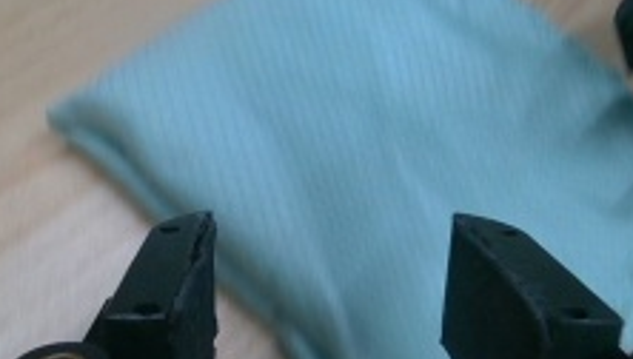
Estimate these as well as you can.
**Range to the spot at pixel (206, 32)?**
About 16.0 cm.

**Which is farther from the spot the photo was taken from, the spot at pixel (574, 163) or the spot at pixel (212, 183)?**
The spot at pixel (574, 163).

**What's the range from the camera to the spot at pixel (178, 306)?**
About 7.2 cm.

